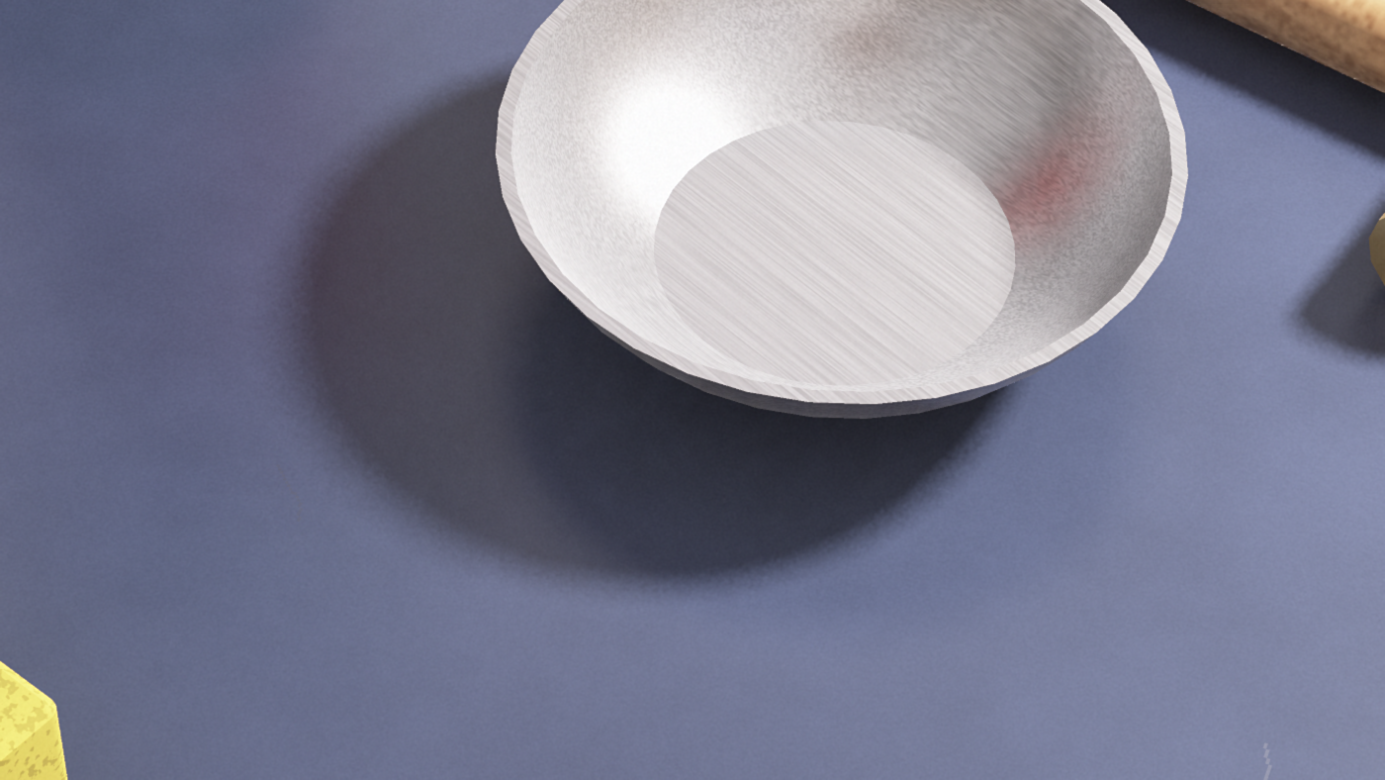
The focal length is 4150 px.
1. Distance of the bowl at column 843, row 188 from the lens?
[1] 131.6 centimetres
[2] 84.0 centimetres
2
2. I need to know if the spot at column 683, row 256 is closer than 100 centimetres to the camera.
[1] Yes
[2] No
1
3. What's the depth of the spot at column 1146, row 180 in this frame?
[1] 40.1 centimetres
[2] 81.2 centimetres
2
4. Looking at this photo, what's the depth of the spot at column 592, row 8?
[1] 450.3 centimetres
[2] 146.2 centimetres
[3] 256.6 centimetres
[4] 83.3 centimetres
4
